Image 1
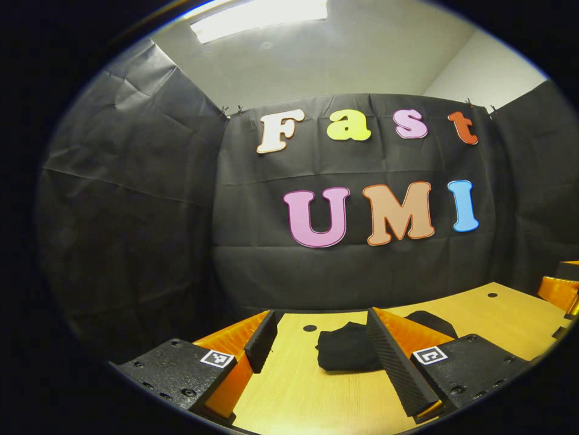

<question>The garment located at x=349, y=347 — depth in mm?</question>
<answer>~419 millimeters</answer>
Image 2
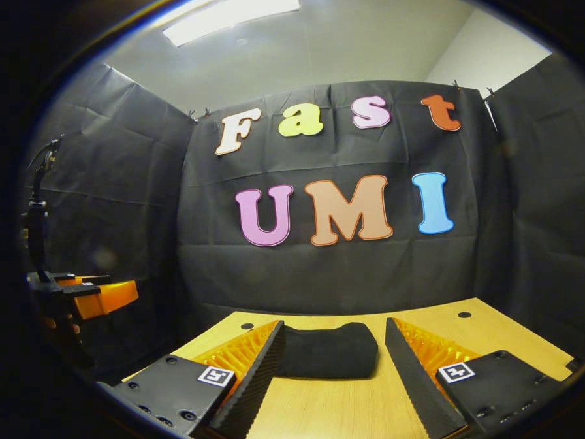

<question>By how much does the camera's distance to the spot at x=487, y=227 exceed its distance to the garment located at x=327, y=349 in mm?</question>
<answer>~156 millimeters</answer>
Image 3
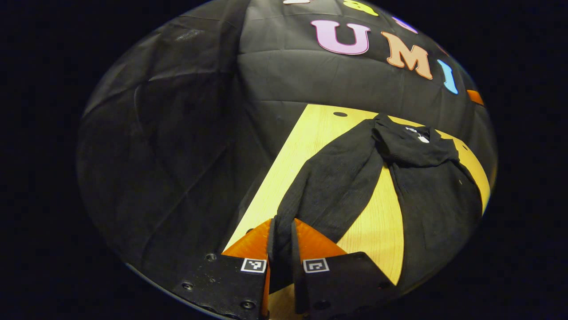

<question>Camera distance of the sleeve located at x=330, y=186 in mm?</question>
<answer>~170 millimeters</answer>
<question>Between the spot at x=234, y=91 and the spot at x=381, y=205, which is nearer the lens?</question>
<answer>The spot at x=381, y=205</answer>
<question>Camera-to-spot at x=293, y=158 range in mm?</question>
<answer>~225 millimeters</answer>
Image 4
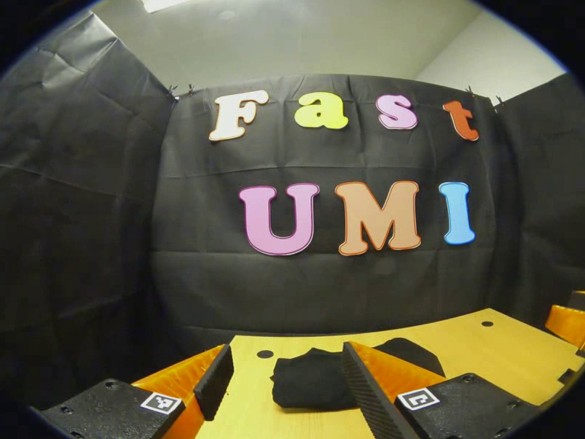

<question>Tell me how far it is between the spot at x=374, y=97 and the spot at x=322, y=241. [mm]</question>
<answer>~782 millimeters</answer>
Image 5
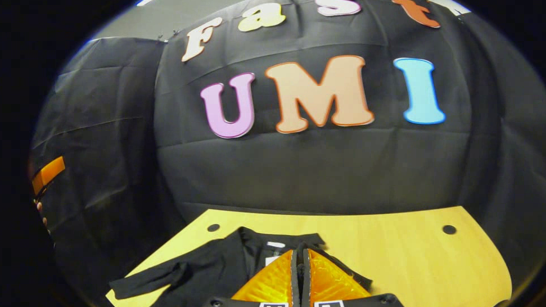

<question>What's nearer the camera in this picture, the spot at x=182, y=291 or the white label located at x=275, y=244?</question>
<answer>The spot at x=182, y=291</answer>
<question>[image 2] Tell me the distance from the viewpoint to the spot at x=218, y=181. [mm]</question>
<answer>~1129 millimeters</answer>
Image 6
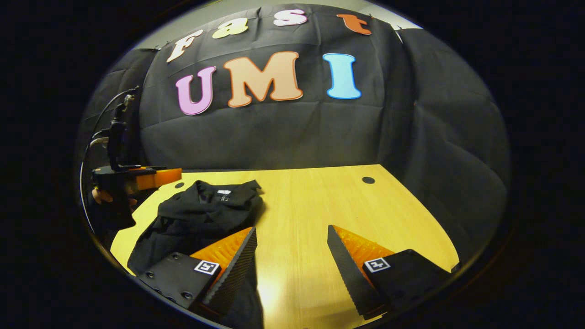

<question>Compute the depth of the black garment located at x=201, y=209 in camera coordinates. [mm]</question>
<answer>~373 millimeters</answer>
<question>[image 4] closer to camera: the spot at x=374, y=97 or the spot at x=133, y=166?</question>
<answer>The spot at x=133, y=166</answer>
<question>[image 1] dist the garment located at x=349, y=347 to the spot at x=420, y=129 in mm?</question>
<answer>~1121 millimeters</answer>
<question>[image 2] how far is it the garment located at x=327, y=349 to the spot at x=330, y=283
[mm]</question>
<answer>~392 millimeters</answer>
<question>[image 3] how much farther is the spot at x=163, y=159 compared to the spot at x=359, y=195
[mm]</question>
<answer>~96 millimeters</answer>
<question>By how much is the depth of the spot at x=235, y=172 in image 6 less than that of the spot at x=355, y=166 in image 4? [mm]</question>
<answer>141 millimeters</answer>
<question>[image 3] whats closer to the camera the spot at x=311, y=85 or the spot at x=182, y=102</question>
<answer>The spot at x=182, y=102</answer>
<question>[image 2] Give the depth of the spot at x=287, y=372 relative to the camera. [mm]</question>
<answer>~405 millimeters</answer>
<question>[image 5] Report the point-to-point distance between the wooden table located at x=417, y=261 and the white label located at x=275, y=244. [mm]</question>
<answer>~413 millimeters</answer>
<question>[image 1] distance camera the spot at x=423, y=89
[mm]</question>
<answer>~1354 millimeters</answer>
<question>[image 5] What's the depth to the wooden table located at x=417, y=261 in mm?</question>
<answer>~272 millimeters</answer>
